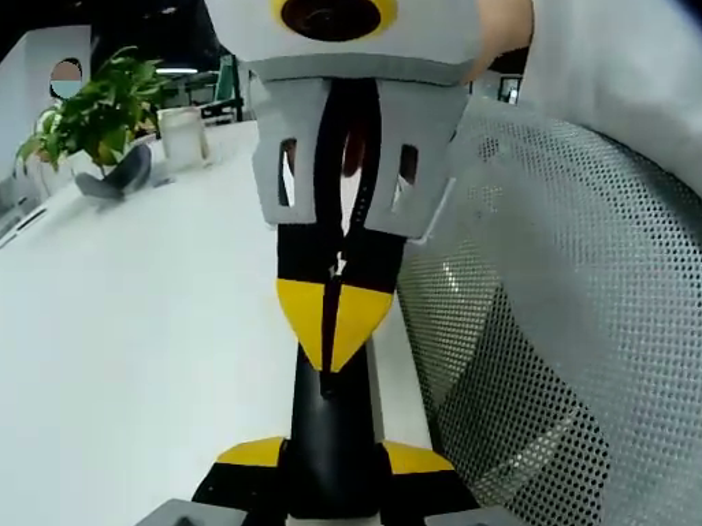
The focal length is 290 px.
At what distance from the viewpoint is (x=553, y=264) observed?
0.472 feet

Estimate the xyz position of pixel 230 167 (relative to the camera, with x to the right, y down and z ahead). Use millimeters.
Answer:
(-235, -197, 521)

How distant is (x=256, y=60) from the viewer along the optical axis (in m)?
0.075

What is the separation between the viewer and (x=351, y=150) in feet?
0.409

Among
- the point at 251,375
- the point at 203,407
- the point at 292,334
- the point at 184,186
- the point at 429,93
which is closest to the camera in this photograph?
the point at 429,93

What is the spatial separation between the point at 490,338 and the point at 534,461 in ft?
0.279

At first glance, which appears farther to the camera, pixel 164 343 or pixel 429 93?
pixel 164 343

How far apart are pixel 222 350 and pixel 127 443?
8.6cm

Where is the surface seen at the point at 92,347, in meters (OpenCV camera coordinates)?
(-0.198, 0.057, 0.148)

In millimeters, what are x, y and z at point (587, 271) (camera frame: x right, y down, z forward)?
(133, -1, 123)

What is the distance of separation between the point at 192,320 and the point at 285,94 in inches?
6.35

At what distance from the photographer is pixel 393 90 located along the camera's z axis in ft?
0.298

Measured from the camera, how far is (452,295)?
0.675 feet

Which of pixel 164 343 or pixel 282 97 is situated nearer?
pixel 282 97

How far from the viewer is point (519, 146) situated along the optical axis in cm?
17.5

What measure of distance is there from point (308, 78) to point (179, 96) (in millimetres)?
7166

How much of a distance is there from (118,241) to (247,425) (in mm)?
317

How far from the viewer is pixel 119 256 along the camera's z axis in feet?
0.832

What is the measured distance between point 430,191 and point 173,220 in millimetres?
340

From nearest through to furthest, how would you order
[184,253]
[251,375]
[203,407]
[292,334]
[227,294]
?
[203,407] < [251,375] < [292,334] < [227,294] < [184,253]

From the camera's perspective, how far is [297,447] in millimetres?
103

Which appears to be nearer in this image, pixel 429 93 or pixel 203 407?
pixel 429 93

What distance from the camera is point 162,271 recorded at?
0.756ft
